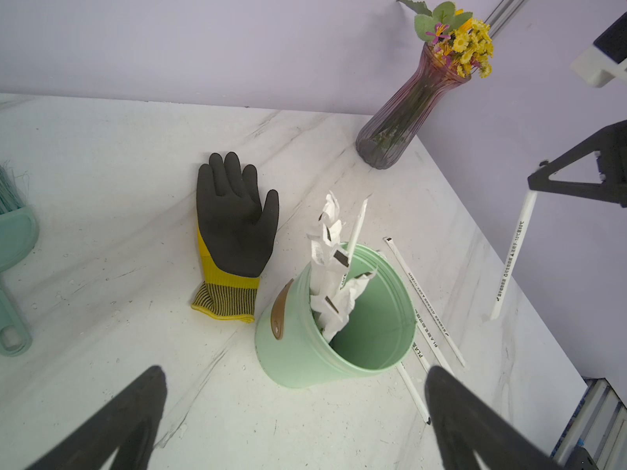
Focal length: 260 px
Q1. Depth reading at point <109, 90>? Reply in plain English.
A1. The depth at point <109, 90> is 39.3 centimetres.

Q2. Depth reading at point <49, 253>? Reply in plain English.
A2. The depth at point <49, 253> is 26.5 centimetres.

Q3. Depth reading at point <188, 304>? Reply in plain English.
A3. The depth at point <188, 304> is 30.4 centimetres.

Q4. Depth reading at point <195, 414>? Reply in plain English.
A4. The depth at point <195, 414> is 26.2 centimetres.

